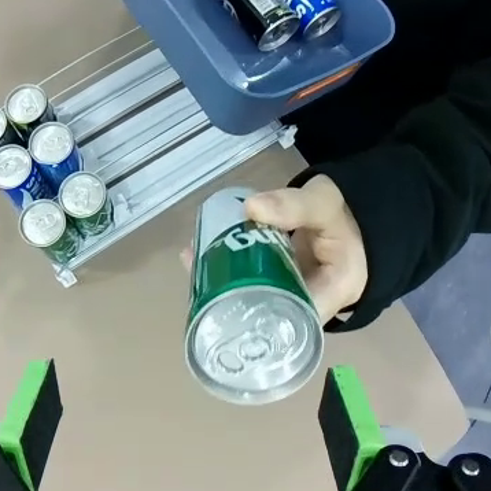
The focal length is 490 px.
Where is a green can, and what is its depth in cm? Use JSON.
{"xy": [43, 225], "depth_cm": 51.6}
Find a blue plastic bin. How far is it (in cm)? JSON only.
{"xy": [192, 47], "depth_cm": 41.2}
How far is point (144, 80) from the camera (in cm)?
69.9
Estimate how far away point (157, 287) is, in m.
0.648
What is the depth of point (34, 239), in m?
0.513
